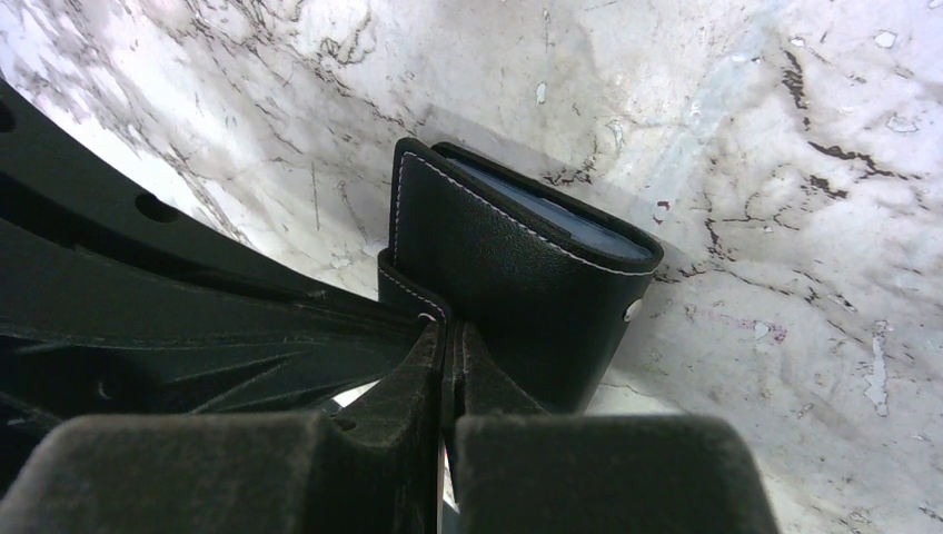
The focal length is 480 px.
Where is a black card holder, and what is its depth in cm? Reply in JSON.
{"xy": [489, 264], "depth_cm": 12.6}
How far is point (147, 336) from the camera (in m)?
0.098
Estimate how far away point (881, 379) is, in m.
0.100
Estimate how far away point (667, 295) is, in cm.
12.1
